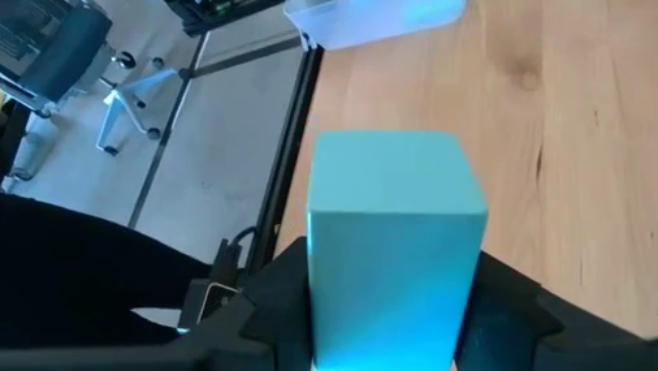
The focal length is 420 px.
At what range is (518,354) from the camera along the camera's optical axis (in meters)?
0.06

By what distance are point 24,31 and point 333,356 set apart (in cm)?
265.5

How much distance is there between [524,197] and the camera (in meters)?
0.30

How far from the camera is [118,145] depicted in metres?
2.44

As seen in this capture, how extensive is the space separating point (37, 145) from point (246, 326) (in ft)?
12.39

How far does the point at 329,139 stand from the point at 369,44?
39.7 centimetres

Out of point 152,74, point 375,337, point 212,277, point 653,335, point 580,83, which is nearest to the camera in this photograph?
point 375,337

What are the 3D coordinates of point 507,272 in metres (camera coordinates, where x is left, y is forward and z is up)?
(-0.035, 0.080, -0.017)

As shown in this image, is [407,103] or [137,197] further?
[137,197]

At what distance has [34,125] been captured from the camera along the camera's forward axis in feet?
10.98

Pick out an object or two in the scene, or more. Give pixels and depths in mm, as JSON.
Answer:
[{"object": "mint-green block", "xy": [389, 270], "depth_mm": 74}]

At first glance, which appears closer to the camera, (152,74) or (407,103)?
(407,103)

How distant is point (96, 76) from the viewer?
7.357 feet

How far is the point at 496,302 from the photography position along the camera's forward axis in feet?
0.23

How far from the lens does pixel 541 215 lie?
0.28m

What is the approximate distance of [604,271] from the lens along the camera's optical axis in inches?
9.89

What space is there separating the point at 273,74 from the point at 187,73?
70.2 cm

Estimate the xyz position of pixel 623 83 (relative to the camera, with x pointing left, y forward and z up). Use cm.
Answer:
(-21.0, 29.4, 7.2)
